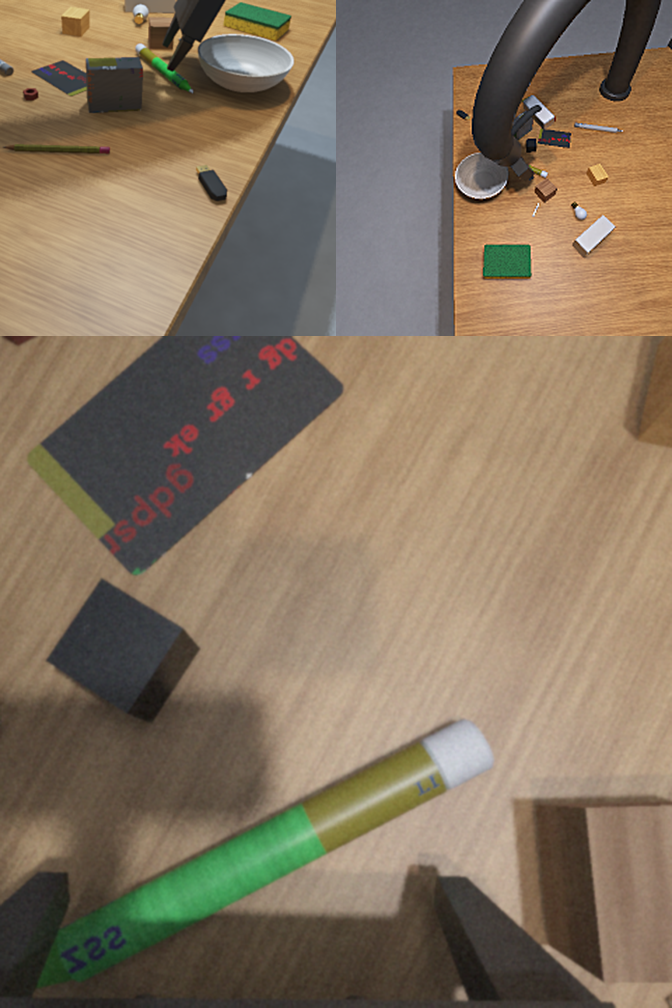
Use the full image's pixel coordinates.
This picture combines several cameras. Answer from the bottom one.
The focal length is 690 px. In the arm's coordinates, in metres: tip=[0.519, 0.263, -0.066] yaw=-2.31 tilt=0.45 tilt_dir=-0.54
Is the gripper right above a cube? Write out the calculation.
Cube: at (125, 652)
Where the gripper would land: (256, 882)
Offset right in the picture ≈ -0.033 m
Offset up in the picture ≈ 0.057 m
Picture right, in the arm's axes = (cos(yaw), sin(yaw)) = (cos(-2.31), sin(-2.31)) = (-0.674, -0.739)
Picture up, in the arm's axes = (-sin(yaw), cos(yaw)) = (0.739, -0.674)
Move = offset right · picture right + offset up · picture up = -0.033 · (-0.674, -0.739) + 0.057 · (0.739, -0.674) = (0.064, -0.014) m
Goal = tip + move = (0.519, 0.263) + (0.064, -0.014) = (0.583, 0.249) m
Distance to move = √(0.064² + (-0.014)²) = 0.066 m
Lined up (within 0.02 m)? 0.066 ≥ 0.02, so no
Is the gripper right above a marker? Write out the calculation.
Marker: at (266, 852)
Where the gripper would land: (256, 882)
Offset right in the picture ≈ 0.002 m
Offset up in the picture ≈ 0.008 m
Picture right, in the arm's axes = (cos(yaw), sin(yaw)) = (cos(-2.31), sin(-2.31)) = (-0.674, -0.739)
Picture up, in the arm's axes = (-sin(yaw), cos(yaw)) = (0.739, -0.674)
Move = offset right · picture right + offset up · picture up = 0.002 · (-0.674, -0.739) + 0.008 · (0.739, -0.674) = (0.005, -0.007) m
Goal = tip + move = (0.519, 0.263) + (0.005, -0.007) = (0.524, 0.256) m
Distance to move = √(0.005² + (-0.007)²) = 0.009 m
Lined up (within 0.02 m)? 0.009 < 0.02, so yes
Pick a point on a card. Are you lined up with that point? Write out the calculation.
Card: at (180, 437)
Where the gripper would land: (256, 882)
Offset right in the picture ≈ -0.027 m
Offset up in the picture ≈ 0.127 m
Picture right, in the arm's axes = (cos(yaw), sin(yaw)) = (cos(-2.31), sin(-2.31)) = (-0.674, -0.739)
Picture up, in the arm's axes = (-sin(yaw), cos(yaw)) = (0.739, -0.674)
Move = offset right · picture right + offset up · picture up = -0.027 · (-0.674, -0.739) + 0.127 · (0.739, -0.674) = (0.112, -0.066) m
Goal = tip + move = (0.519, 0.263) + (0.112, -0.066) = (0.631, 0.197) m
Distance to move = √(0.112² + (-0.066)²) = 0.130 m
Lined up (within 0.02 m)? 0.130 ≥ 0.02, so no
